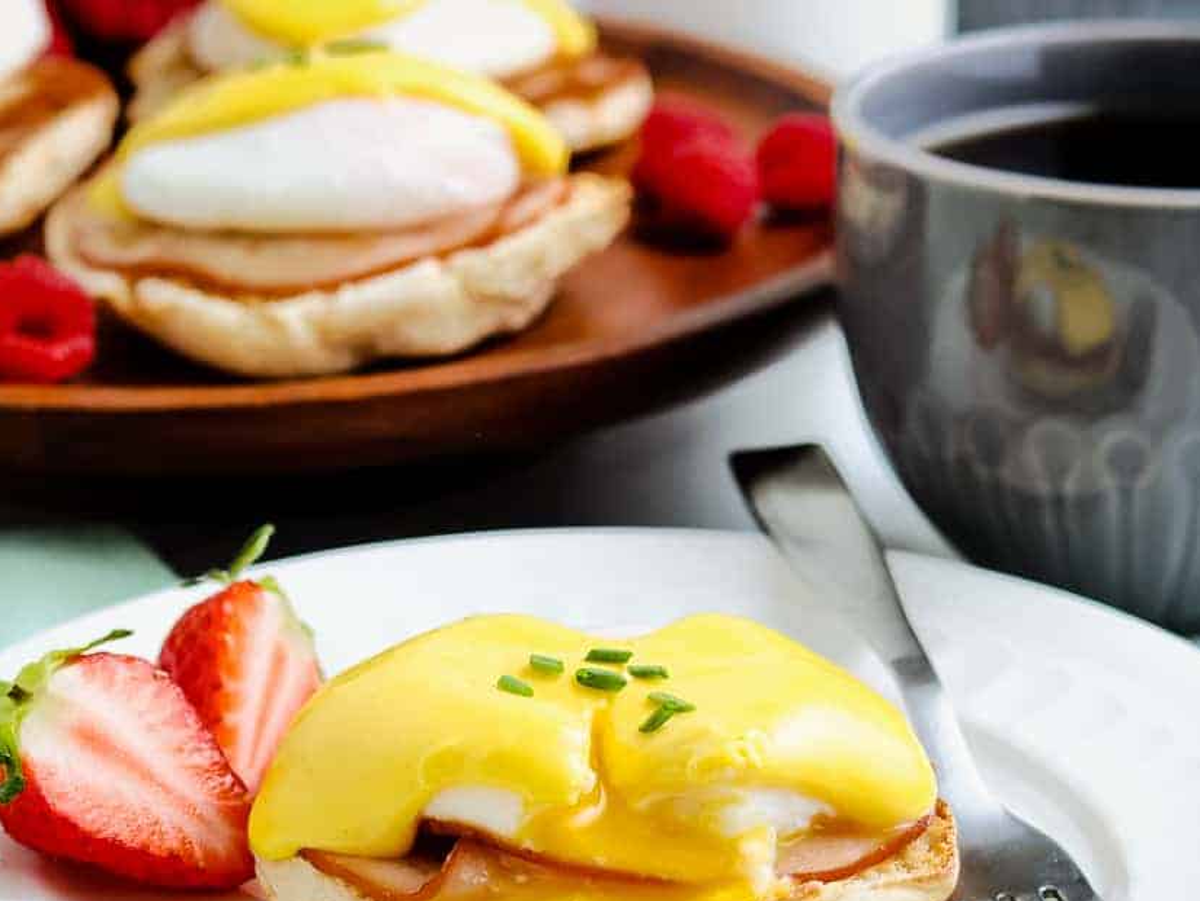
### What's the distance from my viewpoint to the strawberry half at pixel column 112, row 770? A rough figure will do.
I'd estimate 42 centimeters.

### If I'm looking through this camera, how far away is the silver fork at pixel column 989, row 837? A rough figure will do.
43 centimeters from the camera.

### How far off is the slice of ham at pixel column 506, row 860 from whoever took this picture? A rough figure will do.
It's roughly 40 centimeters from the lens.

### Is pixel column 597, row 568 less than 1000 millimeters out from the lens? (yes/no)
Yes.

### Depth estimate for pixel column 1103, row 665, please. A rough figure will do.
Approximately 46 centimeters.

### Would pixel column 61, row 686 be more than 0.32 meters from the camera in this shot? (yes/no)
Yes.

